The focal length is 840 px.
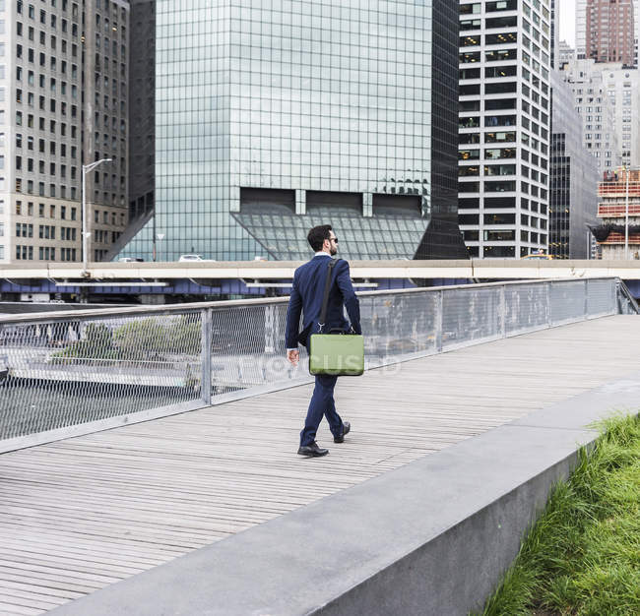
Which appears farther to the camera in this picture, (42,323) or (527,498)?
(42,323)

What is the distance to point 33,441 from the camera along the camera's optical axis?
7.20 metres

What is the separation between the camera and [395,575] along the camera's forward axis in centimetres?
355

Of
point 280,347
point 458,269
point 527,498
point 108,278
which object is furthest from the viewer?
point 108,278

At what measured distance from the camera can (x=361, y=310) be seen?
12.7 m

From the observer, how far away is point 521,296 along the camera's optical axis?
18438 millimetres

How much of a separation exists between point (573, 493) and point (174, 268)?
214ft

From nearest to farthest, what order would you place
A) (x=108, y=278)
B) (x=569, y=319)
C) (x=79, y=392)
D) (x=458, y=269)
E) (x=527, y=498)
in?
1. (x=527, y=498)
2. (x=79, y=392)
3. (x=569, y=319)
4. (x=458, y=269)
5. (x=108, y=278)

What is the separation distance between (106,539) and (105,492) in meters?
1.08

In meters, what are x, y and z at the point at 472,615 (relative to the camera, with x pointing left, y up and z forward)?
(-0.77, -1.57, 4.30)

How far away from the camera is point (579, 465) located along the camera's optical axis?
5809 mm

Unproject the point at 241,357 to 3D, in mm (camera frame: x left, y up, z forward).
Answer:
(916, -582, 9883)

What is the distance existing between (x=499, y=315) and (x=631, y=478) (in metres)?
11.7

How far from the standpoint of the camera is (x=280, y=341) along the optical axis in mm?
10570

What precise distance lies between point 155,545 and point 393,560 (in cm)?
149

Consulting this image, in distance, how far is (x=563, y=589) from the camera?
183 inches

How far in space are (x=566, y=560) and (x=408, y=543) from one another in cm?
165

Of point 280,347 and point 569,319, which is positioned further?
point 569,319

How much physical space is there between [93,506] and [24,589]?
1.44 metres

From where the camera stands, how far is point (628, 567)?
4676 mm

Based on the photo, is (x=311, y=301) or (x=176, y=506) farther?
(x=311, y=301)

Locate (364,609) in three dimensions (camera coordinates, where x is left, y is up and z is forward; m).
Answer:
(-0.18, -1.20, 3.35)

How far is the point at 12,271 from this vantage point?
76438 millimetres
